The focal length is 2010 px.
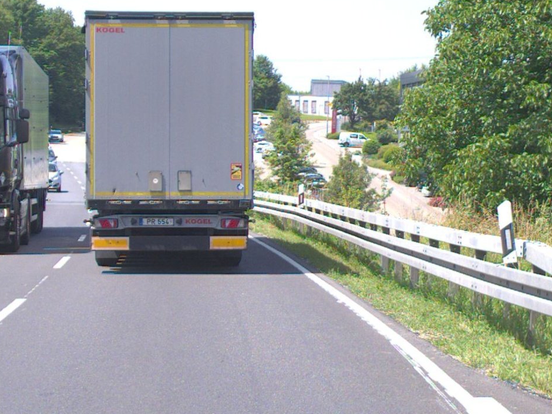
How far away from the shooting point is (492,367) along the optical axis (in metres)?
16.2

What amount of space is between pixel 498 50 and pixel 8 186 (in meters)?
13.8

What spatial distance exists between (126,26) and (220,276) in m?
3.99

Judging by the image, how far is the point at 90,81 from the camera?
2976cm

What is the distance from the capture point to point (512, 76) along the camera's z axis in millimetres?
45001

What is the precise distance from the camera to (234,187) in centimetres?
2993

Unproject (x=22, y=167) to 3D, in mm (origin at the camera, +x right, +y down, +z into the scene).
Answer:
(-4881, -767, 38696)

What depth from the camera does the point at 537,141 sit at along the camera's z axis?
47267mm

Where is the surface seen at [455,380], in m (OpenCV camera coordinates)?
(1.36, 1.32, 15.33)

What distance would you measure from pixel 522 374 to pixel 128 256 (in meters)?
17.1

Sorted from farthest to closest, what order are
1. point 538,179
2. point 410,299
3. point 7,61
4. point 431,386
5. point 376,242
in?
point 538,179 → point 7,61 → point 376,242 → point 410,299 → point 431,386

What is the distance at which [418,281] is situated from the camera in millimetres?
27925

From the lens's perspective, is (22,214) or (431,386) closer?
(431,386)

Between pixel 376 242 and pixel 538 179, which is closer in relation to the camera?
pixel 376 242

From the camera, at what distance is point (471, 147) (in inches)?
1968

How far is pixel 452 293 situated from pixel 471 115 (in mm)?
24445

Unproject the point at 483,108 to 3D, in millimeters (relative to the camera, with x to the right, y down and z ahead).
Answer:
(5036, -2359, 48828)

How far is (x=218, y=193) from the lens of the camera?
29.8 metres

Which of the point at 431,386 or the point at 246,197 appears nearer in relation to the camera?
the point at 431,386

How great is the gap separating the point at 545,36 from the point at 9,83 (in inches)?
502

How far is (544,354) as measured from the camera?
697 inches

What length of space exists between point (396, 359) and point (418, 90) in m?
35.4

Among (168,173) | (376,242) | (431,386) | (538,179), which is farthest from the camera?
(538,179)
